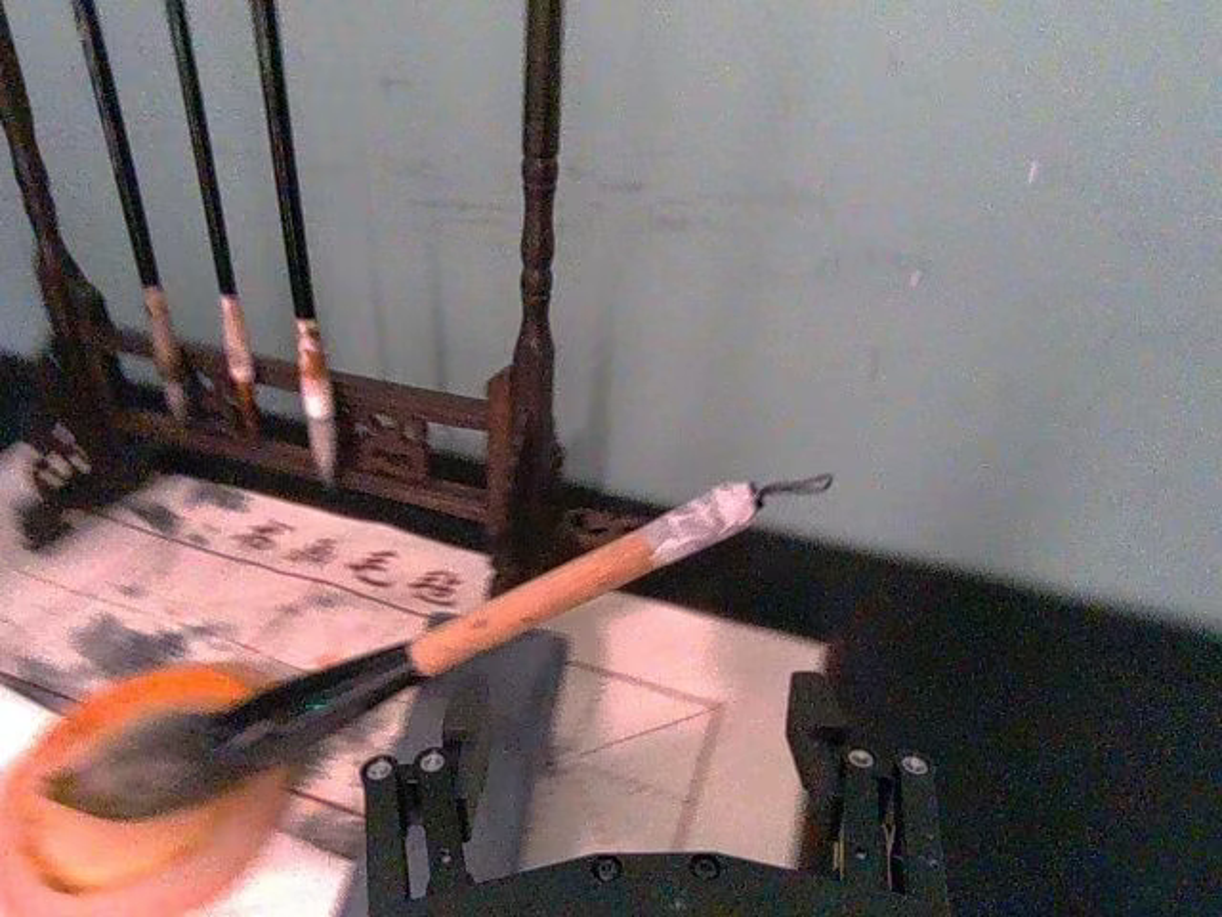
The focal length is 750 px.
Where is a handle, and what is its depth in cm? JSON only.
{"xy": [718, 514], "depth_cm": 21.6}
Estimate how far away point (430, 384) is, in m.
0.48
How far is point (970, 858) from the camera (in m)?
0.27
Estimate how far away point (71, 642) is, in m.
0.33
